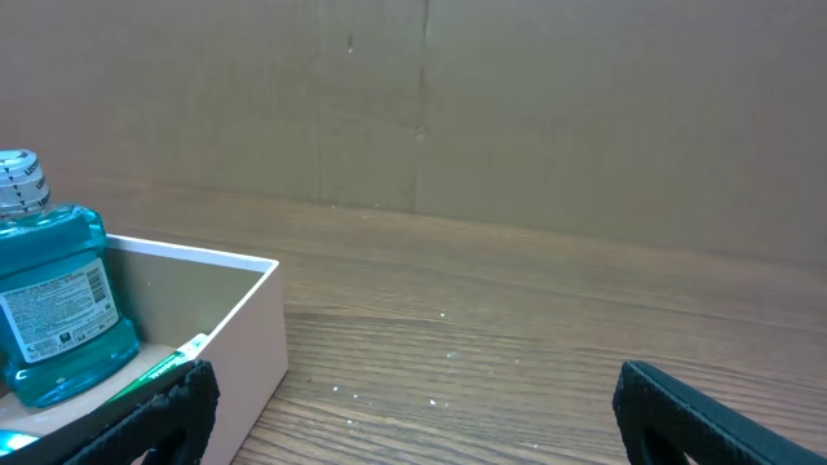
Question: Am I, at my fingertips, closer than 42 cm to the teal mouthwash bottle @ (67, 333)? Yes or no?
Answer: yes

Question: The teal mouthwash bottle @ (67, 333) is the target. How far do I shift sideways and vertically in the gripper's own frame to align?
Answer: left 23.5 cm, then down 11.1 cm

